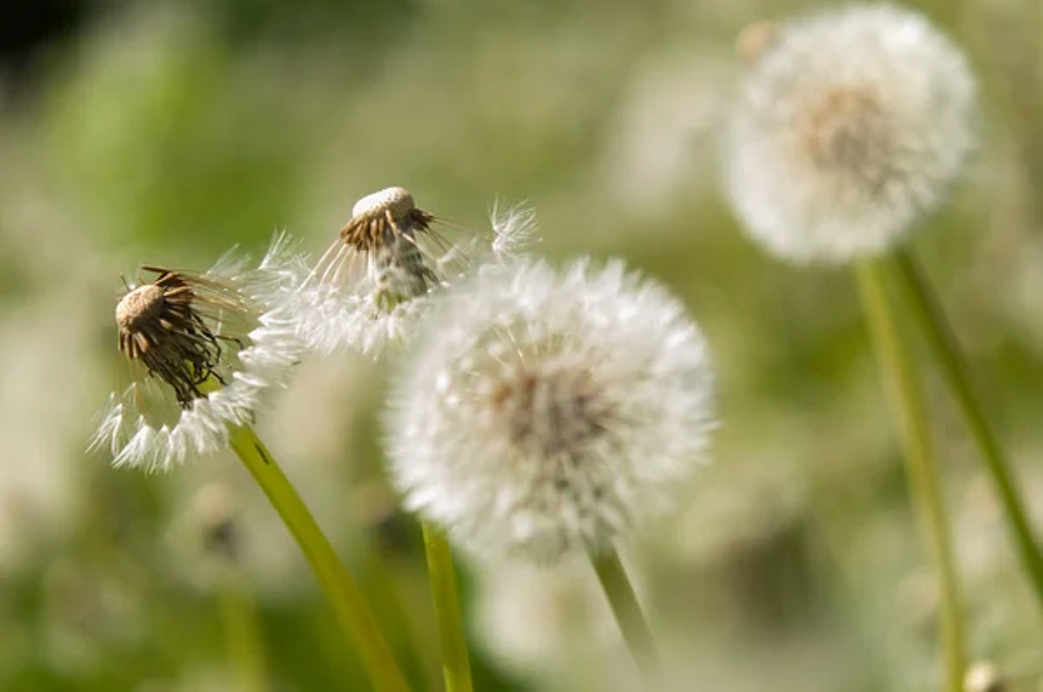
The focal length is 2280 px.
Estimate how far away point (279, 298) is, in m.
0.311
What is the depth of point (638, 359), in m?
0.307
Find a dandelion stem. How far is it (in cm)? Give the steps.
Pixel: (628, 614)
Edge pixels: (602, 553), (657, 687)
Apparent size = √((657 - 602)² + (687 - 553)²) = 145 px
Physical size ≈ 1.8 cm
Depth = focal length × physical size / apparent size = 2280 × 1.8 / 145 = 28.3 cm
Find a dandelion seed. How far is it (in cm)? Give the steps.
Pixel: (550, 409)
Edge pixels: (393, 475), (703, 343)
Apparent size = √((703 - 393)² + (475 - 343)²) = 337 px
Physical size ≈ 4.5 cm
Depth = focal length × physical size / apparent size = 2280 × 4.5 / 337 = 30.4 cm
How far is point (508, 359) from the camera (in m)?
0.310
